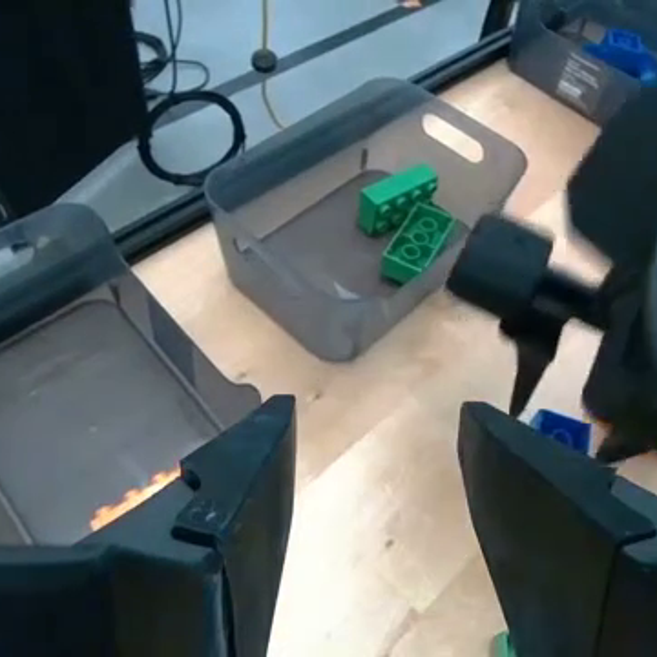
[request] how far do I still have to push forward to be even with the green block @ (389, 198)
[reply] About 13.9 inches, forward only.
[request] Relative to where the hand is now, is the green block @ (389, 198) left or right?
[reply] Looks like right.
